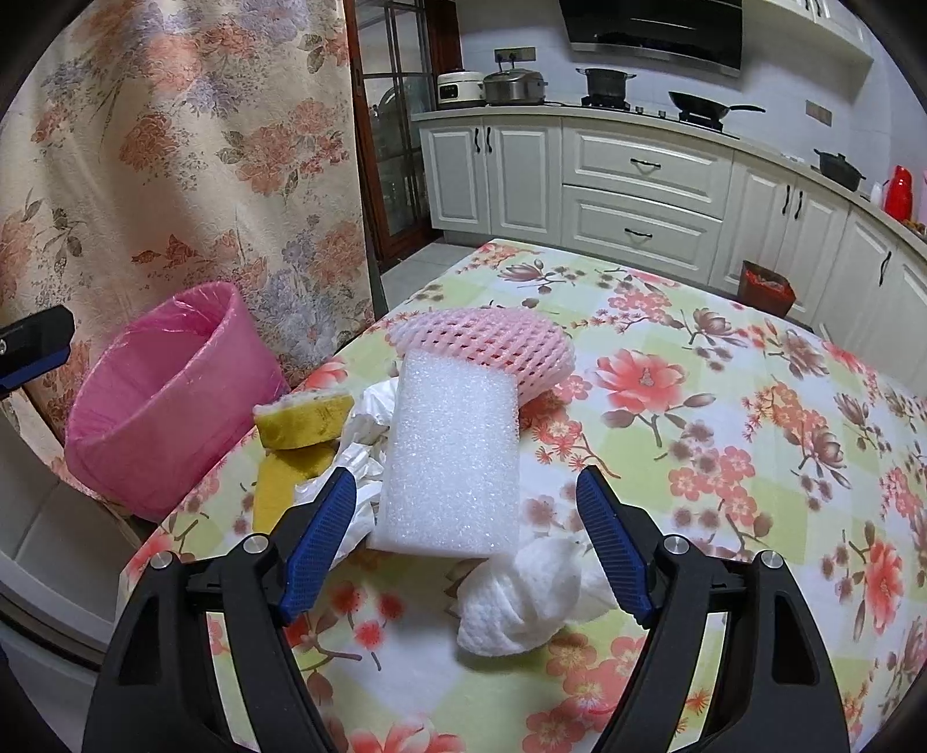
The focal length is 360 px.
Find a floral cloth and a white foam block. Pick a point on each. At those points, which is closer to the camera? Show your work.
Floral cloth: at (748, 432), depth ≈ 20.4 cm
White foam block: at (449, 497), depth ≈ 12.5 cm
Compare the depths: 12.5 < 20.4
Answer: white foam block
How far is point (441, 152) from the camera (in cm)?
155.1
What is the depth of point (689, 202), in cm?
111.6
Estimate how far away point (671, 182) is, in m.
1.109
